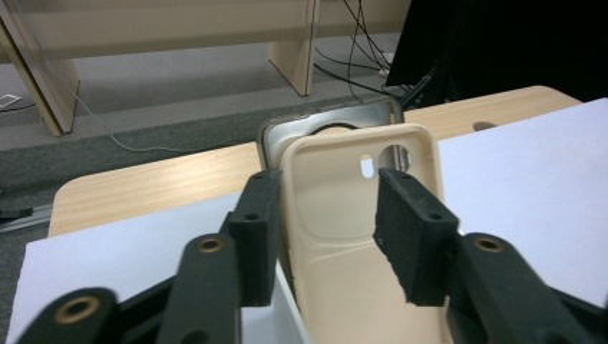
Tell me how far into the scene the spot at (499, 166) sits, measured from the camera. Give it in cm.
36.1cm
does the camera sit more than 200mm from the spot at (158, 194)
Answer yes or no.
yes
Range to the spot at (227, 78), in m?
1.902m
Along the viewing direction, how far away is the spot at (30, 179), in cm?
120.5cm
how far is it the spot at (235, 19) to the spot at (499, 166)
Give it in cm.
133.4cm
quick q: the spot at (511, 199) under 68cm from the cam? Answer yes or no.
yes
